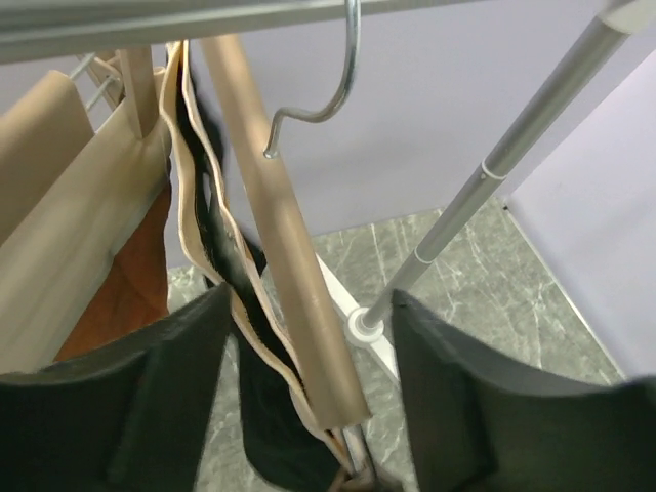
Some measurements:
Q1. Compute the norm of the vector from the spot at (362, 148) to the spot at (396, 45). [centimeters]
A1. 15.5 centimeters

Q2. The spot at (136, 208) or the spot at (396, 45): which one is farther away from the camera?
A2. The spot at (396, 45)

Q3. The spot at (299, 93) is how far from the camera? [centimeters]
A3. 44.9 centimeters

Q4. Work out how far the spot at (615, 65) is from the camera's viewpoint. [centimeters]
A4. 62.3 centimeters

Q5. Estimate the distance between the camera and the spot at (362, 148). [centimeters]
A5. 56.8 centimeters

